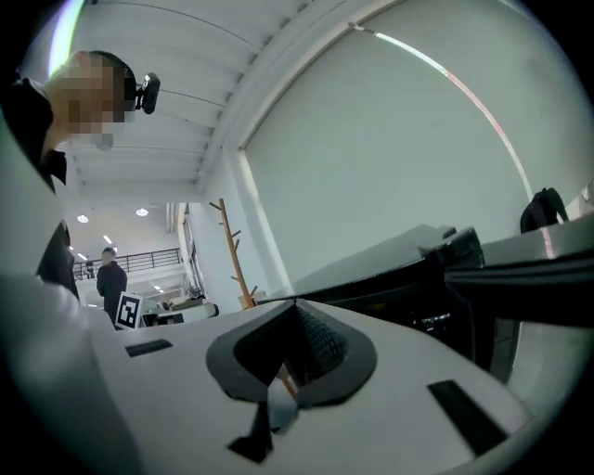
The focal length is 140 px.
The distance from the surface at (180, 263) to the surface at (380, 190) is 792.3 cm.
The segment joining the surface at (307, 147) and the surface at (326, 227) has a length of 60.9 cm.
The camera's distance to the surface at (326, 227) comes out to 93.1 cm.
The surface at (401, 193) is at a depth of 62.4 cm.
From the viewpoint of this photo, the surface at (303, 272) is 111.1 cm away.
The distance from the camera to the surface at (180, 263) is 550.6 cm.
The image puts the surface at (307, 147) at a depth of 93.4 cm.
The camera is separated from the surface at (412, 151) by 54.5 cm.
